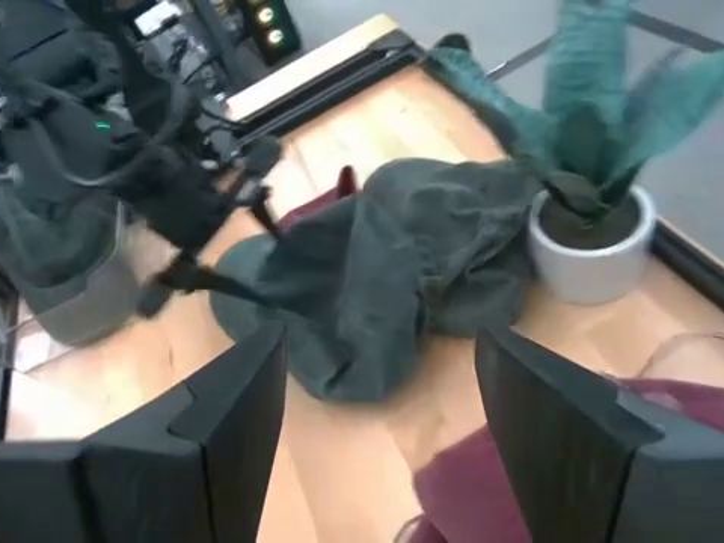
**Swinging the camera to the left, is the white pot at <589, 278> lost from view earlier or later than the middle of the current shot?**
earlier

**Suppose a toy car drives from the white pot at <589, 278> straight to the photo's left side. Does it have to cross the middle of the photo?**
yes

